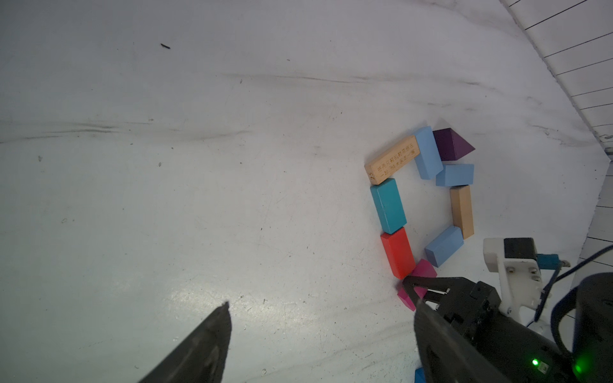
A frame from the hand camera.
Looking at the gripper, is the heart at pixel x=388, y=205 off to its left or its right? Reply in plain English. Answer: Relative to my fingers, the heart at pixel x=388, y=205 is on my right.
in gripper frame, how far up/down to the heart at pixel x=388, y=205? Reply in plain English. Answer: The gripper's vertical error to the heart at pixel x=388, y=205, expressed in its own frame, is 5 cm down.
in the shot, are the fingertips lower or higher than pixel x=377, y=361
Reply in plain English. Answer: The fingertips are higher in the shot.
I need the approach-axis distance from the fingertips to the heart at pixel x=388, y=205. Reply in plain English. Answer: For the fingertips to be even with the heart at pixel x=388, y=205, the arm must advance 17 cm.
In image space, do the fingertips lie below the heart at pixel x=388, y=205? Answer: Yes.
